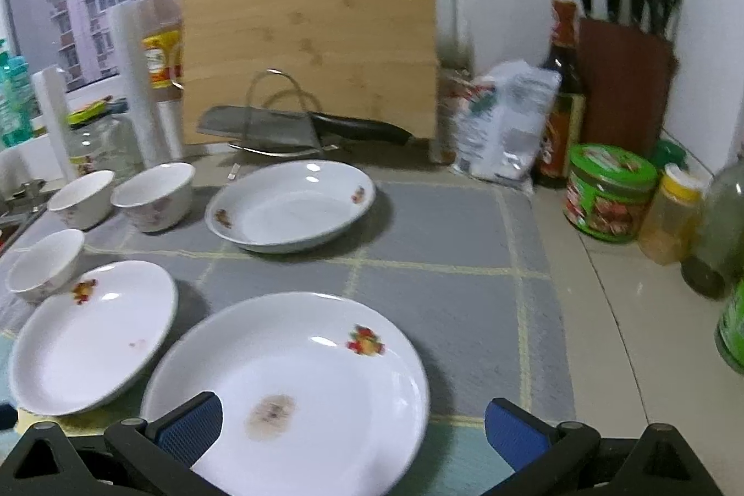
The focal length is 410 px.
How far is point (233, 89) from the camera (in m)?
0.478
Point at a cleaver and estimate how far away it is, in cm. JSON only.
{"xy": [281, 127], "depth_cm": 48.6}
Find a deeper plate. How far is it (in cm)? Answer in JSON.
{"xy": [293, 207], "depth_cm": 45.7}
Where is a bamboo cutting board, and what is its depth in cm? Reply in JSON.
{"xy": [309, 37], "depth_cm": 43.9}
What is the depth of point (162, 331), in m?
0.286
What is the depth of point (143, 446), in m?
0.076
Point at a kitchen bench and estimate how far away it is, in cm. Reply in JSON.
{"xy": [644, 311], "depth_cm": 31.1}
